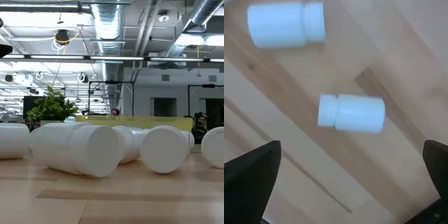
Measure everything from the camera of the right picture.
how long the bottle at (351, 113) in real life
0.07 m.

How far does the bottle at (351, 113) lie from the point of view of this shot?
0.21 m.

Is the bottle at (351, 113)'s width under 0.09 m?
Yep.

